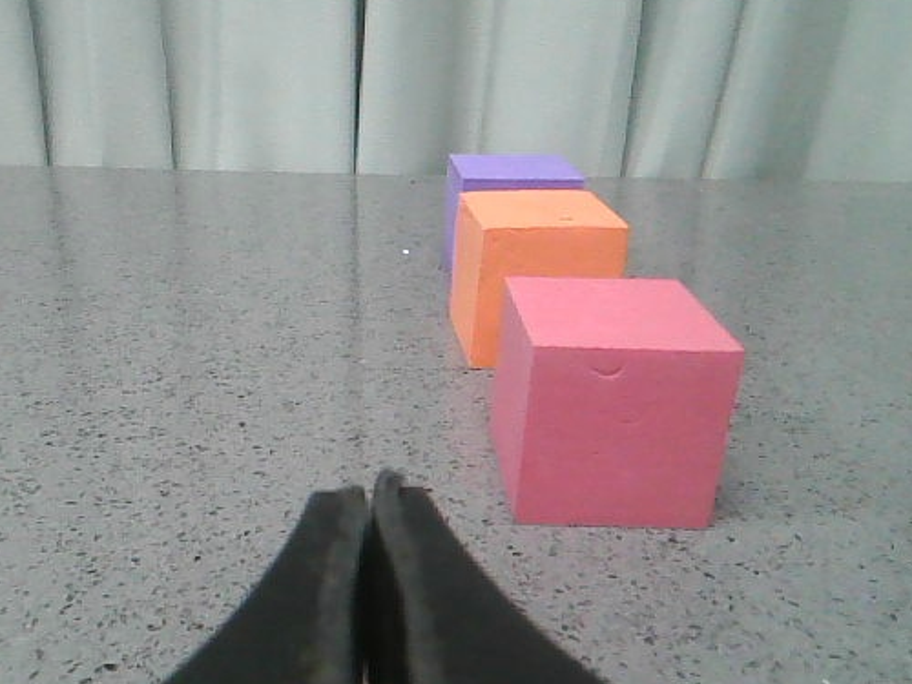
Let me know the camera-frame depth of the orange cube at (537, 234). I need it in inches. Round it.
About 14in.

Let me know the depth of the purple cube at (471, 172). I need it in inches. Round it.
About 18in.

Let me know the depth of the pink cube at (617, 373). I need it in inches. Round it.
About 10in.

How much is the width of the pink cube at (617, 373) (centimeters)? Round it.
The pink cube at (617, 373): about 8cm.

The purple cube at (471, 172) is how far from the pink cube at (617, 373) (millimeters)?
It's about 225mm.

